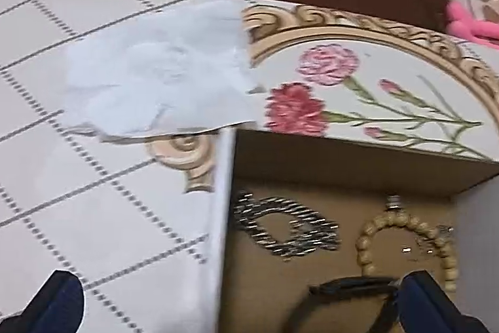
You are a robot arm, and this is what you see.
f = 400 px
[request] Find the true width of the white tissue. Report lengths in inches. Roughly is fine.
[reply] 5 inches.
[request] Between the cardboard box at (x=342, y=179) and the white tissue at (x=164, y=73), what's the distance? Report lengths in inches. Roughly is fine.
[reply] 5 inches.
[request] Give me the range from the camera to the white tissue. Report lengths in inches. Roughly is fine.
[reply] 10 inches.
